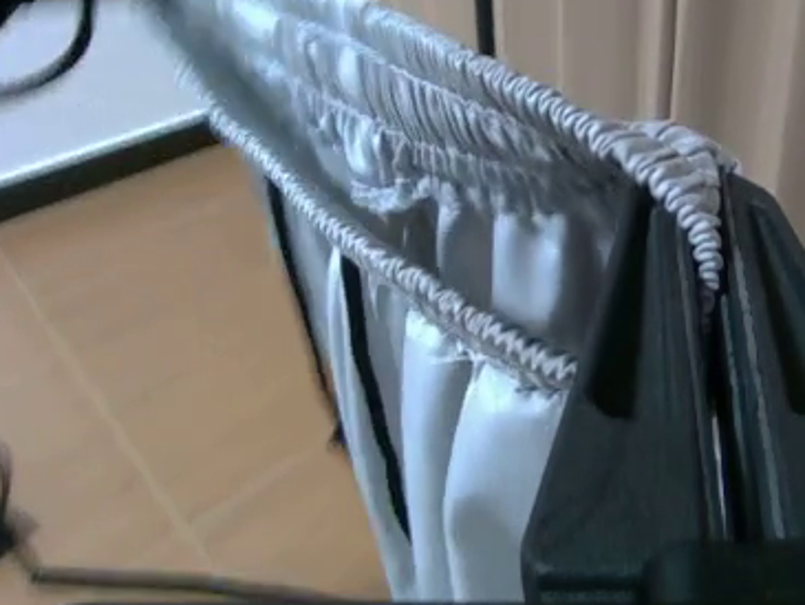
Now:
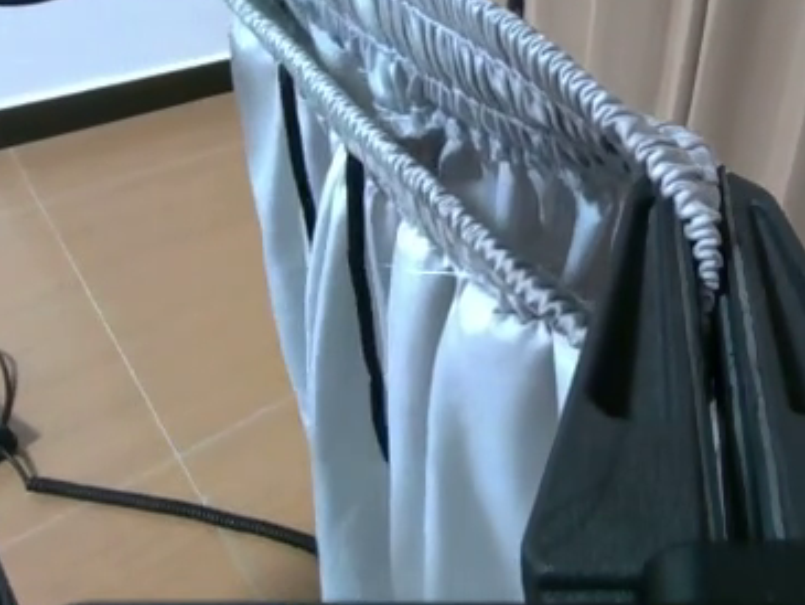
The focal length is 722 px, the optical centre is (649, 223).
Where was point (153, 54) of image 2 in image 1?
[123, 120]
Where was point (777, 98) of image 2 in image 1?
[757, 101]
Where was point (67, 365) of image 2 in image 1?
[63, 449]
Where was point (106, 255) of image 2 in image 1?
[94, 330]
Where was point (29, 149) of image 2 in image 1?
[6, 230]
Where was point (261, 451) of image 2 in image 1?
[270, 516]
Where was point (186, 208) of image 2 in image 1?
[171, 274]
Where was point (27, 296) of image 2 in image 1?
[16, 382]
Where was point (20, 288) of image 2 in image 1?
[8, 374]
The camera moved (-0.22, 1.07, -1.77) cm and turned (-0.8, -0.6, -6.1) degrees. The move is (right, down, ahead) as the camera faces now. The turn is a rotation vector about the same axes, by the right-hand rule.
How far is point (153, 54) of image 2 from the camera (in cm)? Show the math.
In image 1: (123, 120)
Lens distortion: too large to triangulate
Depth ≈ 173.3 cm
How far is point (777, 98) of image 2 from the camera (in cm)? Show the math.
In image 1: (757, 101)
Lens distortion: small
Corrected for the turn = (757, 101) rotated by (0.8, 0.6, 6.1) degrees = (778, 103)
Disparity in y = 103 − 98 = 5 px, too small to triangulate
Depth ≈ 96.6 cm
